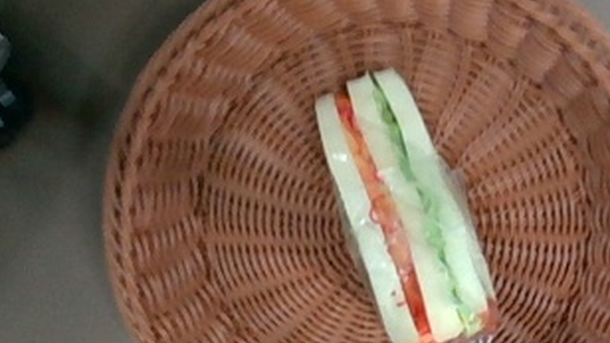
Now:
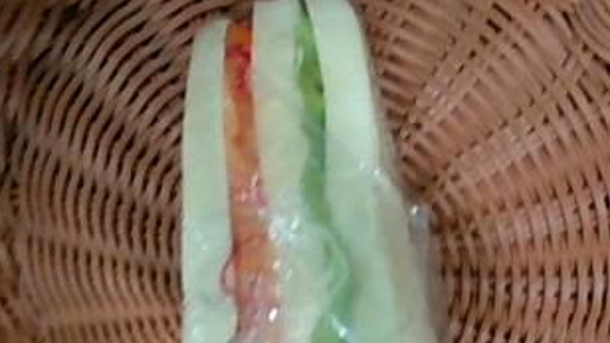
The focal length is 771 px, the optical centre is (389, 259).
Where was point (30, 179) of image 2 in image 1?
[215, 207]
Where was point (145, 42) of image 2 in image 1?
[279, 116]
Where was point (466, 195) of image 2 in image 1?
[475, 167]
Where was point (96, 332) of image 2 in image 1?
[263, 295]
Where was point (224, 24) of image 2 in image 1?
[331, 97]
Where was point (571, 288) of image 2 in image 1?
[541, 210]
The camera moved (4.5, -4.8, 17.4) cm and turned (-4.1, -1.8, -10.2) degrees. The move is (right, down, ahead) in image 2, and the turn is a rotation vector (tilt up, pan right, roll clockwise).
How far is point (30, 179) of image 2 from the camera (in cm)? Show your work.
In image 1: (215, 207)
Lens distortion: small
Without the rotation = (215, 207) rotated by (4.1, 1.8, 10.2) degrees = (256, 124)
Shift in x = 256 - 30 = 226 px
Pixels from centre = 256 - 389 = -133 px
Depth = (focal length · move right - pixels from centre · move ahead) / shift = (771 · 4.5 - (-133) · 17.4) / 226 = (3469.5 - (-2314.2)) / 226 = 5783.7 / 226 = 25.6 cm
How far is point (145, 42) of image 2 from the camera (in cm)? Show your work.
In image 1: (279, 116)
Lens distortion: small
Without the rotation = (279, 116) rotated by (4.1, 1.8, 10.2) degrees = (334, 44)
Shift in x = 334 - 145 = 189 px
Pixels from centre = 334 - 389 = -55 px
Depth = (focal length · move right - pixels from centre · move ahead) / shift = (771 · 4.5 - (-55) · 17.4) / 189 = (3469.5 - (-957)) / 189 = 4426.5 / 189 = 23.4 cm
